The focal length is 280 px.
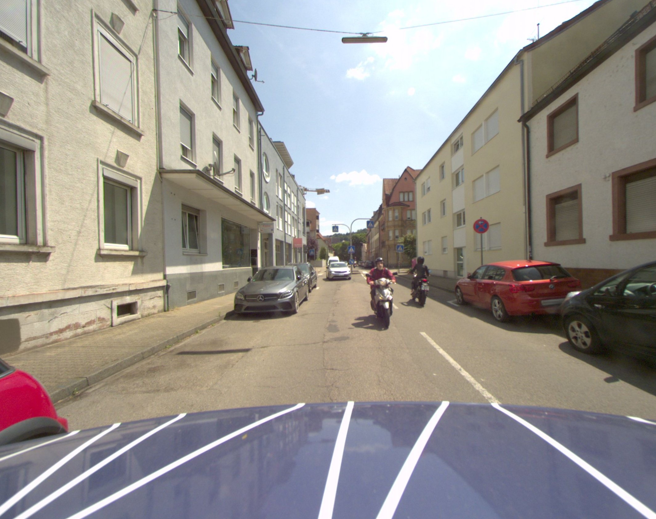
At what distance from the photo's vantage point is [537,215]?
9843 millimetres

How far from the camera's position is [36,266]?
536 cm

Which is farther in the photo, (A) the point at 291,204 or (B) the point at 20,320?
(A) the point at 291,204

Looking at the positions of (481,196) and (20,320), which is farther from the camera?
(481,196)

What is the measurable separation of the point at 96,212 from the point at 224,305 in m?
5.23

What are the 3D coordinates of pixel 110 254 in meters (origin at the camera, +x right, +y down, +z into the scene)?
(-5.12, -0.12, 7.16)

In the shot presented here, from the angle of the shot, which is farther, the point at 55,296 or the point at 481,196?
the point at 481,196

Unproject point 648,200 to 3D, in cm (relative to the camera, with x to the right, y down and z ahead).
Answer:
(777, -144, 613)

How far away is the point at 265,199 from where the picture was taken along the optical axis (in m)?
20.3

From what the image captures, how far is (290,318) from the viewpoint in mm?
8470

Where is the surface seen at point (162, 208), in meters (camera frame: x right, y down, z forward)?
(-4.81, -1.49, 8.73)

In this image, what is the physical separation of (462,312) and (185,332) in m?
7.71

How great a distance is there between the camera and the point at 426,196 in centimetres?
2473

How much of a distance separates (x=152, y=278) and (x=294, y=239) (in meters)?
22.2

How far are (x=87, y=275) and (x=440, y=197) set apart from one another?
2073 cm

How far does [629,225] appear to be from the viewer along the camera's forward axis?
259 inches

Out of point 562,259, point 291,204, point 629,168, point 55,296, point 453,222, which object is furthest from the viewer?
point 291,204

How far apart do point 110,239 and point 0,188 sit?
8.29 ft

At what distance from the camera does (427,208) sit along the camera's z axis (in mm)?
24517

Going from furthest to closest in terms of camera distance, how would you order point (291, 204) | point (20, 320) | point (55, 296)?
point (291, 204) > point (55, 296) > point (20, 320)

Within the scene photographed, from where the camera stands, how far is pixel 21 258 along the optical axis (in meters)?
5.07

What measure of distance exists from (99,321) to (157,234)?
2899 millimetres

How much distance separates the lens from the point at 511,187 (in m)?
11.7
